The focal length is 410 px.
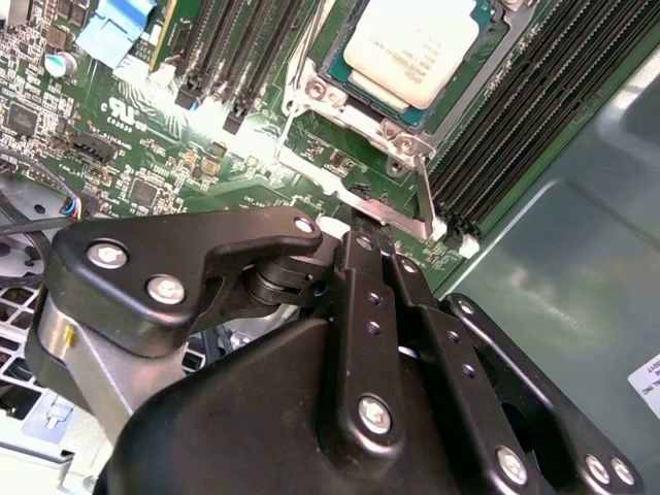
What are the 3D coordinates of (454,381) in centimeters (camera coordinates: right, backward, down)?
(2.4, -7.9, 2.6)

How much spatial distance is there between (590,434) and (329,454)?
0.214 feet

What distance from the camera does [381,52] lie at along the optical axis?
161 millimetres

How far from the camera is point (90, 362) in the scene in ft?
0.222

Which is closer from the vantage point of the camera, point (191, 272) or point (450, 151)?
point (191, 272)

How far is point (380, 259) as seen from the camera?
0.396ft

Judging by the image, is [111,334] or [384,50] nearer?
[111,334]

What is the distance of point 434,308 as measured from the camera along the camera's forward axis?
112mm

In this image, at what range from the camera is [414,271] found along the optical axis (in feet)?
0.425

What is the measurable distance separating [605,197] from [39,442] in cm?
25.9

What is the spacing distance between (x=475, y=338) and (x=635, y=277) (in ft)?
0.231

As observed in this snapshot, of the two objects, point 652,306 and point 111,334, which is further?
point 652,306

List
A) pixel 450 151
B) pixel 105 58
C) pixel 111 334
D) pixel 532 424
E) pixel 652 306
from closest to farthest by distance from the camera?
1. pixel 111 334
2. pixel 532 424
3. pixel 652 306
4. pixel 105 58
5. pixel 450 151

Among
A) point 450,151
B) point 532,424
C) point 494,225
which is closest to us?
point 532,424

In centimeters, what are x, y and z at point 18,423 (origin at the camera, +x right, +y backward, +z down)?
(-13.3, -17.4, 7.6)

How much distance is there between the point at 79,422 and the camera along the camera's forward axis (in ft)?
0.542

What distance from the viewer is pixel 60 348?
0.073 metres

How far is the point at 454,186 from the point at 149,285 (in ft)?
0.524

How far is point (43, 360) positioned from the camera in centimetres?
7.7

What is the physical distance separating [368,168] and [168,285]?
140 millimetres

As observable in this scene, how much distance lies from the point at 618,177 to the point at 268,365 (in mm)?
161

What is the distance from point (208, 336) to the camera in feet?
0.600

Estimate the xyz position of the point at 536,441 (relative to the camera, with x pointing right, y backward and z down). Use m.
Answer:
(0.047, -0.091, 0.044)
